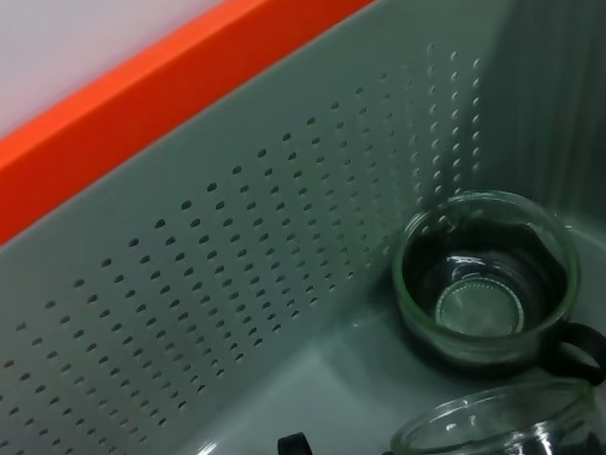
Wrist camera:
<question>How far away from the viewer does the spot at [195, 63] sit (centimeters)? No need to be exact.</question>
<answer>The camera is 20 cm from the spot at [195, 63].</answer>
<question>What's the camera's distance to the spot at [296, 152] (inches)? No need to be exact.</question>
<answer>It's 10 in away.</answer>
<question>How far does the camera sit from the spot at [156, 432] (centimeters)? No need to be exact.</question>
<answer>The depth is 30 cm.</answer>
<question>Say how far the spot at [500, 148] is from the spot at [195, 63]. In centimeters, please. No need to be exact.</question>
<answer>My estimate is 17 cm.</answer>
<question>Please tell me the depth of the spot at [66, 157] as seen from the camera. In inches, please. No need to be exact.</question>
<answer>Looks like 8 in.</answer>
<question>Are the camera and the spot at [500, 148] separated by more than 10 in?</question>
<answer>Yep.</answer>
